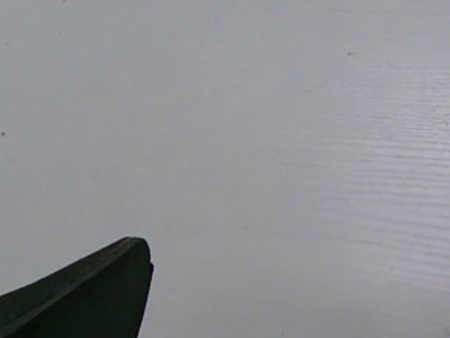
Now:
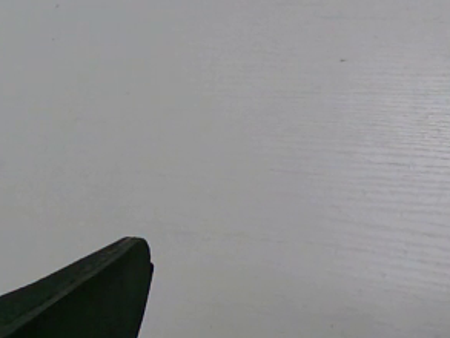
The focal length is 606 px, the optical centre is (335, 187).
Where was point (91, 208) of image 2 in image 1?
[99, 201]
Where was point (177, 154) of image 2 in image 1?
[185, 147]
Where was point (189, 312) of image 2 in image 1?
[197, 305]
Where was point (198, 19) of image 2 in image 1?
[206, 12]
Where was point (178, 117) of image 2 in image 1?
[186, 110]
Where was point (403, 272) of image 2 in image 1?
[411, 265]
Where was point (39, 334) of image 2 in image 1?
on the gripper
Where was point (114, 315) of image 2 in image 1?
on the gripper
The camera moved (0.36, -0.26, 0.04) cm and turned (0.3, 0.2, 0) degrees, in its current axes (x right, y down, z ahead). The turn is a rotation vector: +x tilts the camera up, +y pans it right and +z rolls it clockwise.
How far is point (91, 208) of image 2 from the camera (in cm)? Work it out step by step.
Match in image 1: (99, 201)
Lens distortion: small
Corrected for the turn = (99, 201) rotated by (-0.3, -0.2, 0) degrees = (97, 204)
Disparity in x = 97 - 91 = 6 px, too small to triangulate
Depth ≈ 39.3 cm
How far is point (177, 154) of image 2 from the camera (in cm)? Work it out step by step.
Match in image 1: (185, 147)
Lens distortion: small
Corrected for the turn = (185, 147) rotated by (-0.3, -0.2, 0) degrees = (183, 150)
Disparity in x = 183 - 177 = 6 px, too small to triangulate
Depth ≈ 38.9 cm
